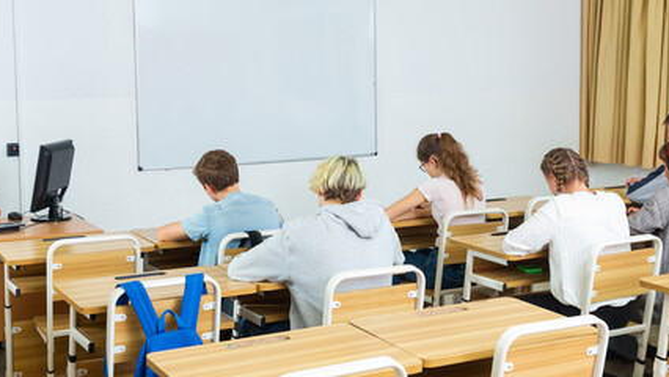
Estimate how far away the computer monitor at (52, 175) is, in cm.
458.6
